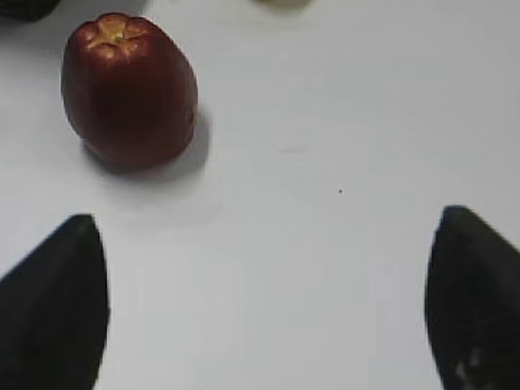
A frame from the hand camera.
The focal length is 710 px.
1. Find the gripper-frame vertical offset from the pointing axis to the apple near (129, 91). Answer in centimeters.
Move the gripper 6.4 centimeters down.
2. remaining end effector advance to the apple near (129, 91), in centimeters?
About 24.3 centimeters, forward only.
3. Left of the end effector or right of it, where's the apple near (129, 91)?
Confirmed: left.
